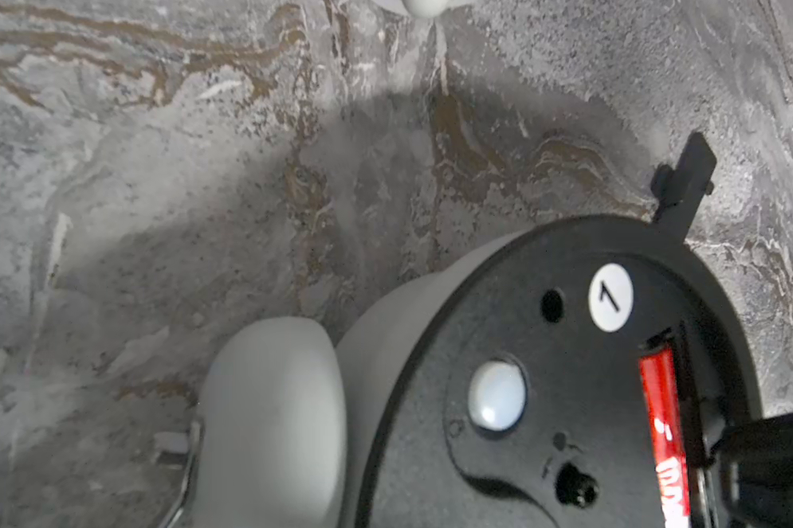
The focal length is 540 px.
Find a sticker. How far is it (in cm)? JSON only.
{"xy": [612, 280], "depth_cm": 10.6}
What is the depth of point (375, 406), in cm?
8.6
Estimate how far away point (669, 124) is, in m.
0.18
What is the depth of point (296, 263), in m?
0.12
